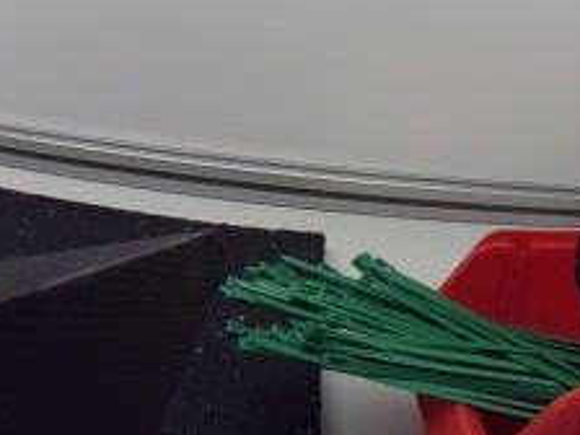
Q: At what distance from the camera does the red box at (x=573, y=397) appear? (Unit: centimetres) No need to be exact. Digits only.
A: 21
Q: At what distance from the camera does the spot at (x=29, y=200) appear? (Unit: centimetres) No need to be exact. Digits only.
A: 56
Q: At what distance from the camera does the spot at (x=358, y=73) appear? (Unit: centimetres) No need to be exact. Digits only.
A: 62
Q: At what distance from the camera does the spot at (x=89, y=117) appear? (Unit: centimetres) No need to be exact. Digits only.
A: 67
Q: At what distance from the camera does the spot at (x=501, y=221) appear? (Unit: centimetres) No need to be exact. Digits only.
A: 63
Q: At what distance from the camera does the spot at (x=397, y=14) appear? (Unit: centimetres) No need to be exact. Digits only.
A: 58
